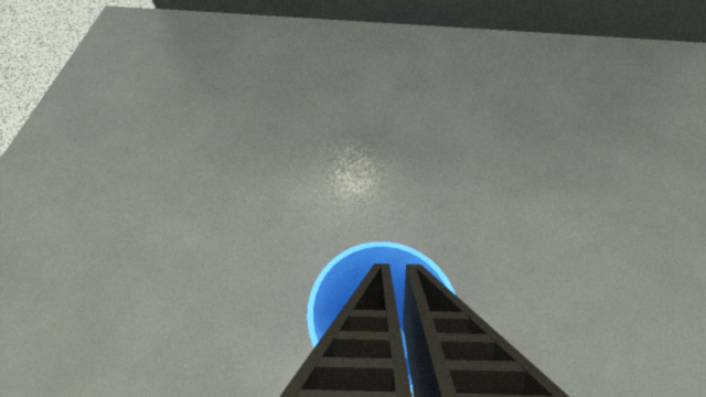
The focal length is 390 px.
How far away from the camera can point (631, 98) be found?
428 mm

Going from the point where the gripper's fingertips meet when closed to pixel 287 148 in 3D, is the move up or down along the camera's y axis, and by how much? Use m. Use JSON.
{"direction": "up", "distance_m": 0.075}

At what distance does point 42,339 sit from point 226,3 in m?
0.531

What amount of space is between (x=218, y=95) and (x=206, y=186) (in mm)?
119

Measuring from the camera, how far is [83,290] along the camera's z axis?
0.315 m

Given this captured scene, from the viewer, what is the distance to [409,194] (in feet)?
1.192

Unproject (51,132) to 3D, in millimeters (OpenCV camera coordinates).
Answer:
(-307, -67, 399)

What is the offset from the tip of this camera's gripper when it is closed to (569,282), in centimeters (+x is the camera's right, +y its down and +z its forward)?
(16.6, 4.4, 21.8)

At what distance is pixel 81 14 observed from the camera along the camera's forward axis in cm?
160.0

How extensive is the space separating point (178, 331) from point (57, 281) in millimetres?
113

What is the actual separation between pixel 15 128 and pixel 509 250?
1590 mm

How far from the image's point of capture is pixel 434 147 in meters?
0.392

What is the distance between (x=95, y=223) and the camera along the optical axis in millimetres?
346

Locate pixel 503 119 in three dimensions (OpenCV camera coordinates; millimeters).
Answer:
(158, -83, 412)

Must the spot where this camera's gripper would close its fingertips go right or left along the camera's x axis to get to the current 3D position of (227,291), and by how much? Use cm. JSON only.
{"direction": "left", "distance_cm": 11.2}

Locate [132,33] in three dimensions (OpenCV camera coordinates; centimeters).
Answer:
(-27.0, -20.2, 48.0)

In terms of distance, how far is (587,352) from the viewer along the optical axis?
11.53 inches

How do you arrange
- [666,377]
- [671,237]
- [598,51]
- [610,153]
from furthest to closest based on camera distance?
[598,51] > [610,153] > [671,237] > [666,377]

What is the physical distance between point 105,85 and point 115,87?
12mm

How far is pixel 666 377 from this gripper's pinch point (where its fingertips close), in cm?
30.2

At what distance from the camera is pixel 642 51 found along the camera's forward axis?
469mm

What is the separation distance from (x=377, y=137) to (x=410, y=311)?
12.67 inches

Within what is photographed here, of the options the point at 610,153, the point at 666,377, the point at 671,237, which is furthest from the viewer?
the point at 610,153

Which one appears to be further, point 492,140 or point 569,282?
point 492,140

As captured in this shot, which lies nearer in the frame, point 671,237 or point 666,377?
point 666,377

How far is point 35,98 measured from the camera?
135.7 cm
